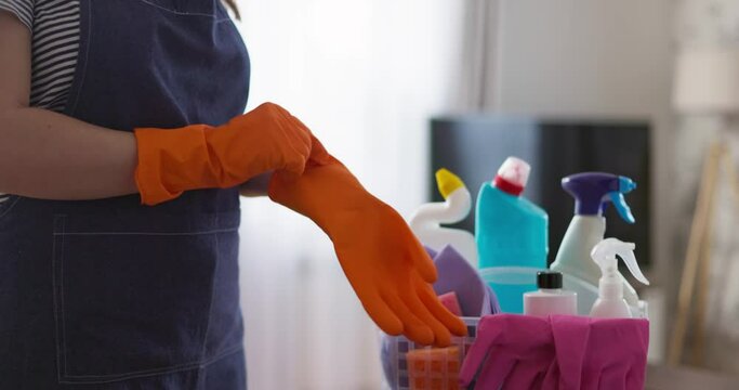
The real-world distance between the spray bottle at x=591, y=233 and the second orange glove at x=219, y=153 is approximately 0.50 m.
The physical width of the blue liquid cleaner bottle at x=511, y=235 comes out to 0.09 m.
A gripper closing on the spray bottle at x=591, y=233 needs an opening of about 0.08 m.
